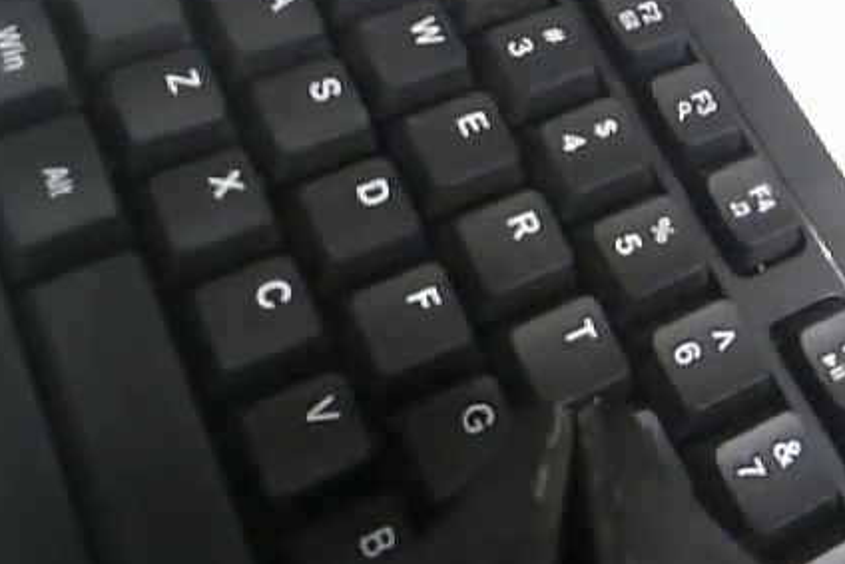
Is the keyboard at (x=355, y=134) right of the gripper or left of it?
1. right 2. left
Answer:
2
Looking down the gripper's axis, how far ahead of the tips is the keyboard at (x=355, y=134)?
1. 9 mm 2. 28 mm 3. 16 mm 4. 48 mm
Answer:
4
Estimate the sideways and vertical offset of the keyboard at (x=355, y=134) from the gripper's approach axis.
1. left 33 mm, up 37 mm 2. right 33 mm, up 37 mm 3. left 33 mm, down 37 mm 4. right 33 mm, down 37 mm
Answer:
1
